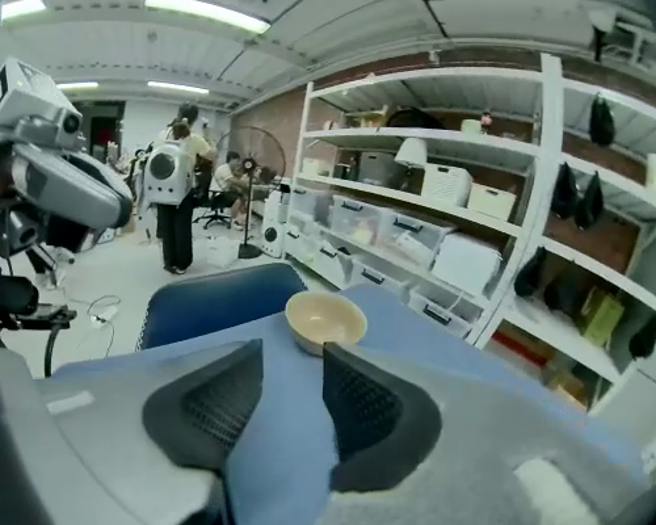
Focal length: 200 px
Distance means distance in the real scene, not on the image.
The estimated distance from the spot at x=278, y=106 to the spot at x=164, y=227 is 10.1 feet.
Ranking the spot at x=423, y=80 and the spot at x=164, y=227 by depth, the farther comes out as the spot at x=164, y=227.
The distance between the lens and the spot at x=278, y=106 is 9.7 feet.
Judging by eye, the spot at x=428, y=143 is 4.0 feet from the camera.
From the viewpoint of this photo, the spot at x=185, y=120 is 3.3 feet away.
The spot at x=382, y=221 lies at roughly 4.2 feet from the camera.
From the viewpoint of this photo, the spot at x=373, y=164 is 4.4 feet away.
